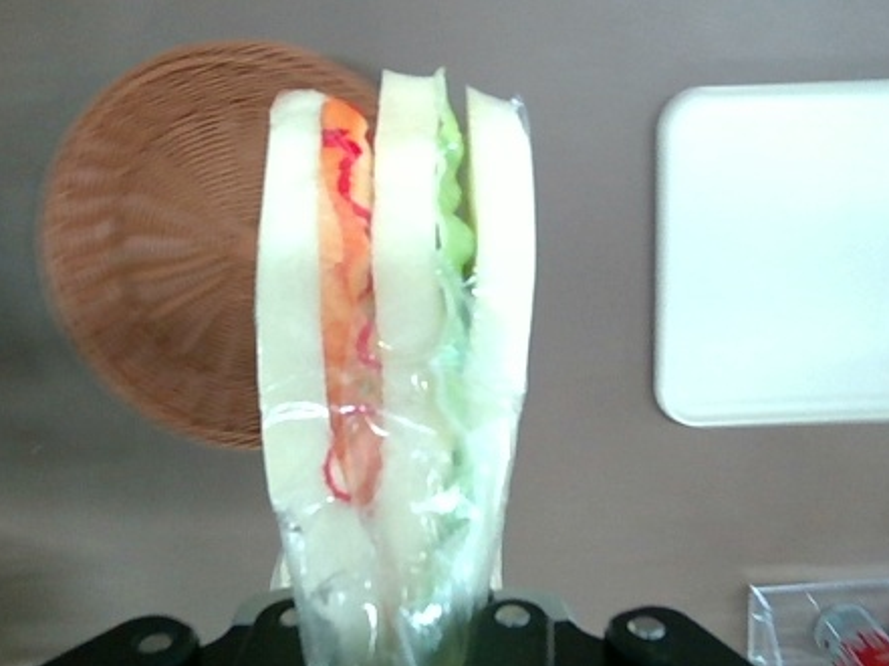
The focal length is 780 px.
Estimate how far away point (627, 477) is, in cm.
65.5
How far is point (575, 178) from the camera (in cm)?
60.1
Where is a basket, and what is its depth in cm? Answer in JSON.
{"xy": [152, 208], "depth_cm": 59.4}
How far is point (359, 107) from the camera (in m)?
0.525
